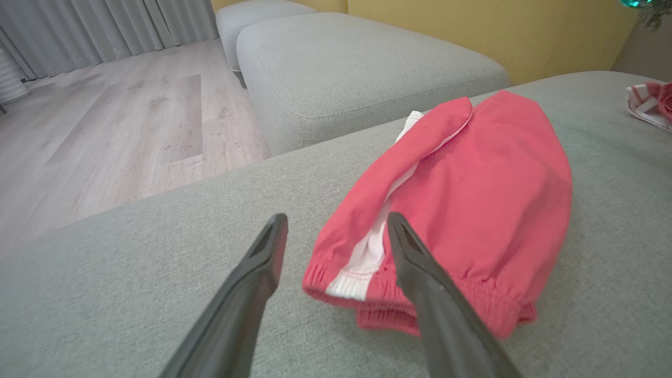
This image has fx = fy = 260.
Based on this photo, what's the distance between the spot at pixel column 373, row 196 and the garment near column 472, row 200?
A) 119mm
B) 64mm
B)

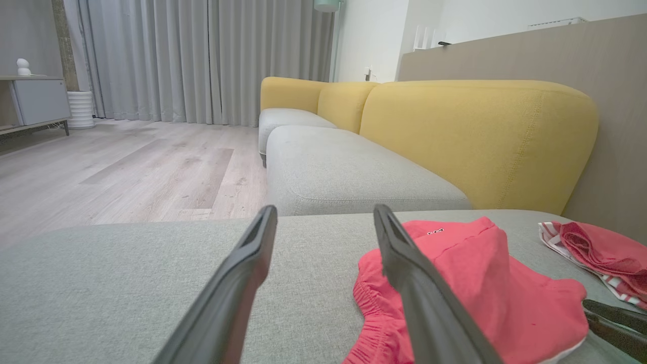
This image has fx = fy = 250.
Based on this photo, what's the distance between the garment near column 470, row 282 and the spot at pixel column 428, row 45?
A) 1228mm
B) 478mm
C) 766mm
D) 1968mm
D)

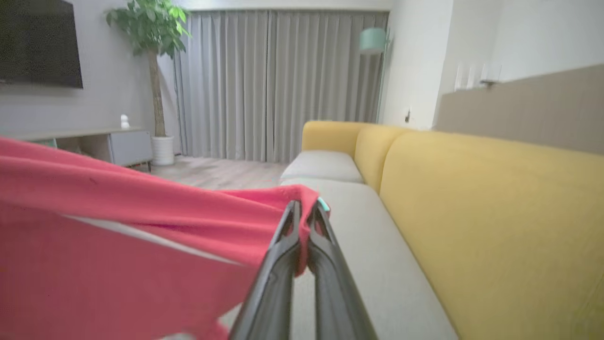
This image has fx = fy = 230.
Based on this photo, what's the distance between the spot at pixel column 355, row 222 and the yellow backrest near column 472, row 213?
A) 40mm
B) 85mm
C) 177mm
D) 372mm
D)

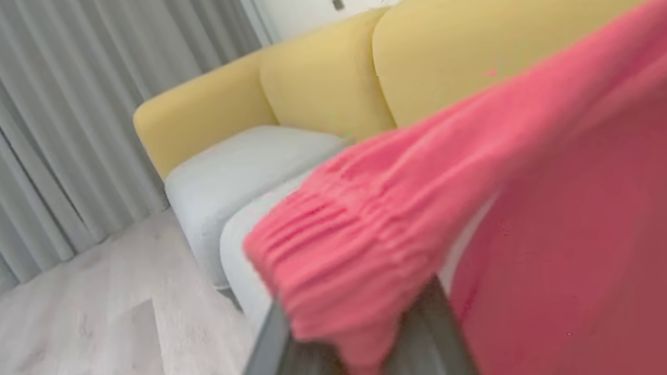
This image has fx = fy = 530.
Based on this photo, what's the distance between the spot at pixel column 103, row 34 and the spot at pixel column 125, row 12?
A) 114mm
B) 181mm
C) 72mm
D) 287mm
B)

